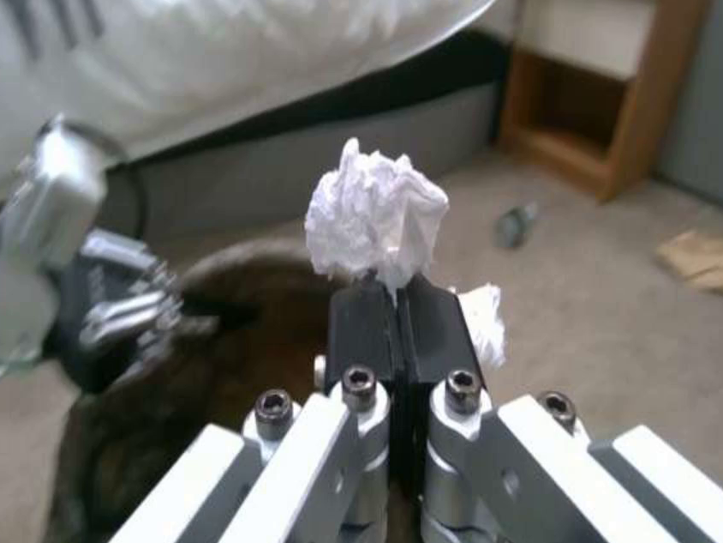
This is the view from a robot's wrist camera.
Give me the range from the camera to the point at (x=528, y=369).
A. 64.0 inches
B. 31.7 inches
B
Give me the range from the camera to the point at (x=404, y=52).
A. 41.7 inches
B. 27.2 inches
A
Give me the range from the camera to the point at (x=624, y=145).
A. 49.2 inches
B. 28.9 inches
A
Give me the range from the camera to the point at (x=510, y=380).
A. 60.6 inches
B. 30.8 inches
B
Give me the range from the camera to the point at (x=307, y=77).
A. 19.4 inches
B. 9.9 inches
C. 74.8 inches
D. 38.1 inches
D
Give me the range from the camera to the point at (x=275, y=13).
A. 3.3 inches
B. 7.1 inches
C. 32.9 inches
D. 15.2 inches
C
